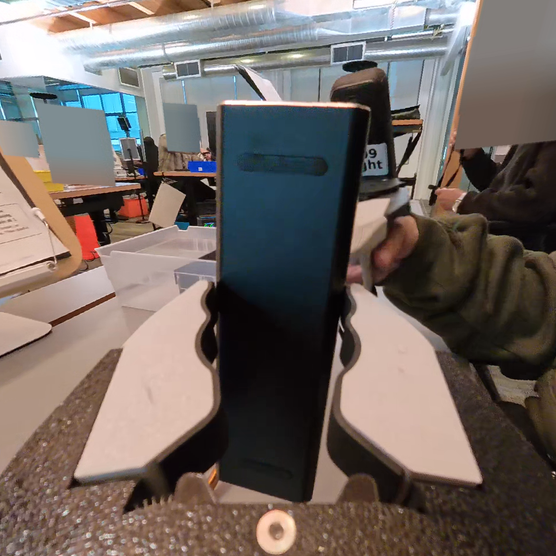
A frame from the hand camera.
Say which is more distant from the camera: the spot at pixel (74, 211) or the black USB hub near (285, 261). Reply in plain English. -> That's the spot at pixel (74, 211).
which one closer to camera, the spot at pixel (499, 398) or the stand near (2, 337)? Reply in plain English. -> That would be the spot at pixel (499, 398).
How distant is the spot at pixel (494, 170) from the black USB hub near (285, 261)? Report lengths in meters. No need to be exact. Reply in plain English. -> About 1.48m apart.
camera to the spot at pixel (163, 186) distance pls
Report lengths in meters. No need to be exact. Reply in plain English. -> Roughly 3.54m from the viewpoint.
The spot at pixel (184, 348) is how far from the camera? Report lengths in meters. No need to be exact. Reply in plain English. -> Roughly 0.09m from the viewpoint.
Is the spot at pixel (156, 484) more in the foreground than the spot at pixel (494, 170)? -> Yes
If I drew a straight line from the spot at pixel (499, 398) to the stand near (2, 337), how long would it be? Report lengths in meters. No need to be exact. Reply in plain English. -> Straight line: 0.66m.
